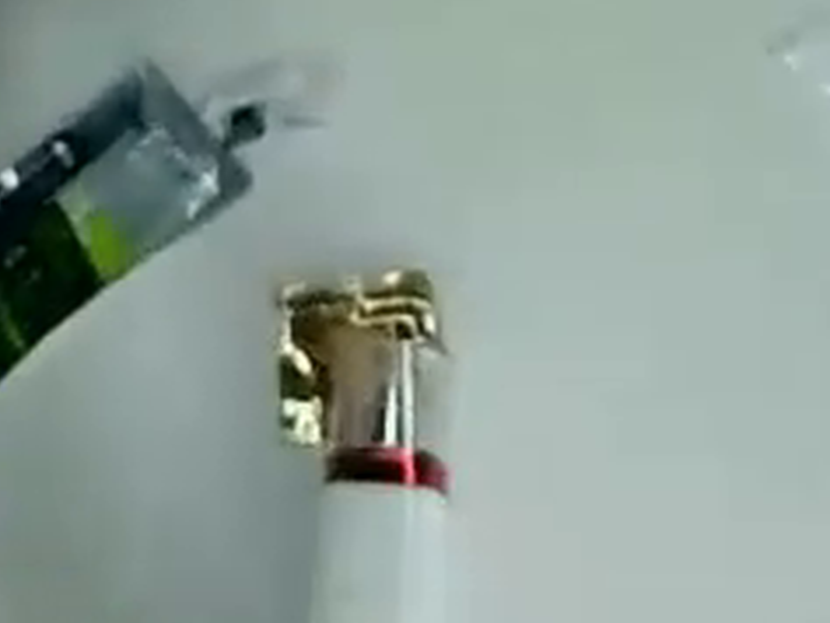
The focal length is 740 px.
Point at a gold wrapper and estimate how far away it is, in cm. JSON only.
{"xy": [362, 344], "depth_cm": 27.2}
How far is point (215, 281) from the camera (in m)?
0.297
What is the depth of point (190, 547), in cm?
25.1
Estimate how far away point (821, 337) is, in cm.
26.8
